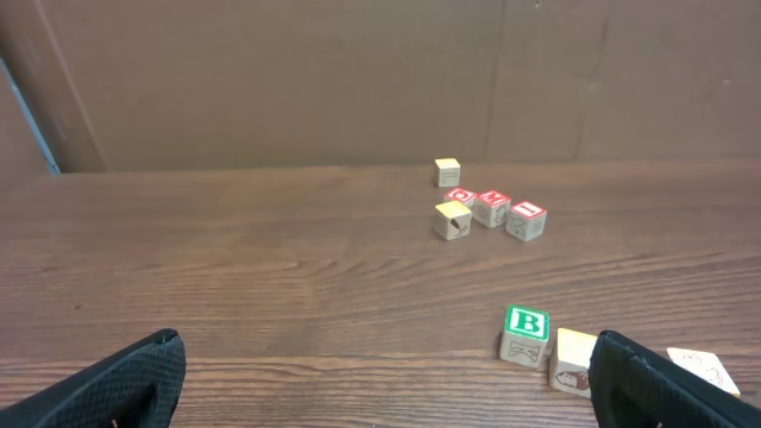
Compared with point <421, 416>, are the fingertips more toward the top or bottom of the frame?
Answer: The fingertips are closer to the top edge than point <421, 416>.
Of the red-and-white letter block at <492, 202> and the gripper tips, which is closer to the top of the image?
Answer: The red-and-white letter block at <492, 202> is nearer the top of the image than the gripper tips.
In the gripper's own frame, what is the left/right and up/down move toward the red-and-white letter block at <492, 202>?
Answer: Shift 0.124m to the right and 0.106m down.
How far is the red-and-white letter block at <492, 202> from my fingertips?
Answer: I estimate 0.363m.
